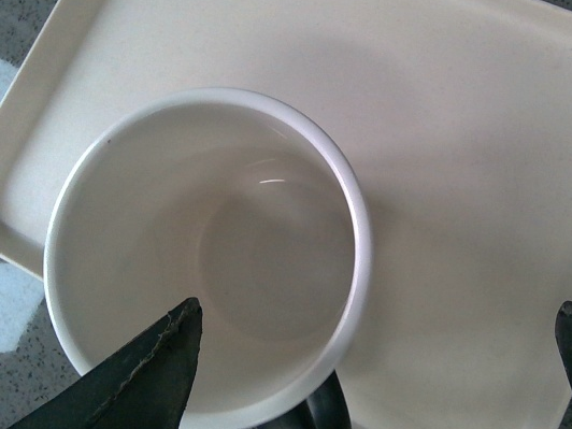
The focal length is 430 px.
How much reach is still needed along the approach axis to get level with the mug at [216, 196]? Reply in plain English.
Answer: For the fingertips to be even with the mug at [216, 196], the arm must advance 4.1 in.
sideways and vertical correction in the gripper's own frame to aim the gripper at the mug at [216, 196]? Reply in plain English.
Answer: To line the gripper up with the mug at [216, 196] in its own frame, it should move 2.7 in to the left and 0.9 in down.
